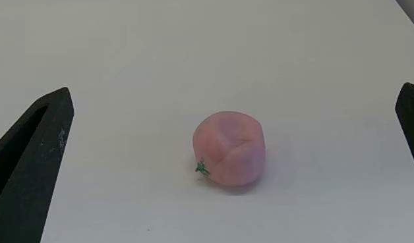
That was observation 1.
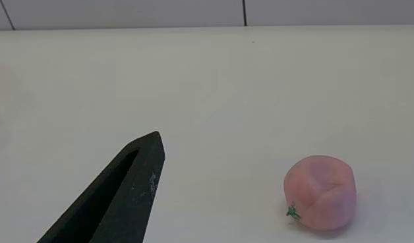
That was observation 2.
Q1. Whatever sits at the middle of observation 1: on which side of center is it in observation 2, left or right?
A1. Right

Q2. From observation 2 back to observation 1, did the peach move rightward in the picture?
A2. No

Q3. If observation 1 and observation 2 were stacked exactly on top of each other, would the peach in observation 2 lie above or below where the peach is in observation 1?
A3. Below

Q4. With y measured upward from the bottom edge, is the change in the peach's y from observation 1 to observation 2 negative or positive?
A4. Negative

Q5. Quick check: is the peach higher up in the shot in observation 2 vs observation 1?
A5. No

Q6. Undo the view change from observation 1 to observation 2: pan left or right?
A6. Right

